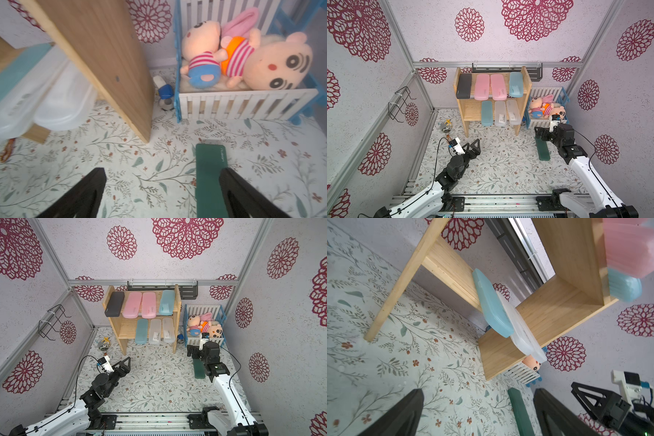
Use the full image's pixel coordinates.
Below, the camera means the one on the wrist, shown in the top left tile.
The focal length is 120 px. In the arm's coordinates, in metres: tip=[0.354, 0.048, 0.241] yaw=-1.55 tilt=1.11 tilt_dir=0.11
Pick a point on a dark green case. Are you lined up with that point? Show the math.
Dark green case: at (209, 168)
Going straight down, the gripper lands at: (182, 194)
Offset right in the picture ≈ 0.065 m
Offset up in the picture ≈ 0.044 m
Picture right, in the arm's axes = (cos(yaw), sin(yaw)) = (cos(-1.55), sin(-1.55)) = (0.021, -1.000)
Picture up, in the arm's axes = (-sin(yaw), cos(yaw)) = (1.000, 0.021)
Move = offset right × picture right + offset up × picture up = 0.065 × (0.021, -1.000) + 0.044 × (1.000, 0.021) = (0.045, -0.064) m
Goal = tip + move = (0.354, 0.048) + (0.045, -0.064) = (0.399, -0.016) m
Length of the move = √(0.045² + (-0.064)²) = 0.078 m
Lined up (within 0.02 m)? 0.078 ≥ 0.02, so no
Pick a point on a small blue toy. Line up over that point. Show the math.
Small blue toy: at (165, 91)
Going straight down, the gripper lands at: (182, 194)
Offset right in the picture ≈ -0.025 m
Offset up in the picture ≈ 0.234 m
Picture right, in the arm's axes = (cos(yaw), sin(yaw)) = (cos(-1.55), sin(-1.55)) = (0.021, -1.000)
Picture up, in the arm's axes = (-sin(yaw), cos(yaw)) = (1.000, 0.021)
Move = offset right × picture right + offset up × picture up = -0.025 × (0.021, -1.000) + 0.234 × (1.000, 0.021) = (0.233, 0.030) m
Goal = tip + move = (0.354, 0.048) + (0.233, 0.030) = (0.587, 0.078) m
Length of the move = √(0.233² + 0.030²) = 0.235 m
Lined up already (within 0.02 m)? 0.235 ≥ 0.02, so no
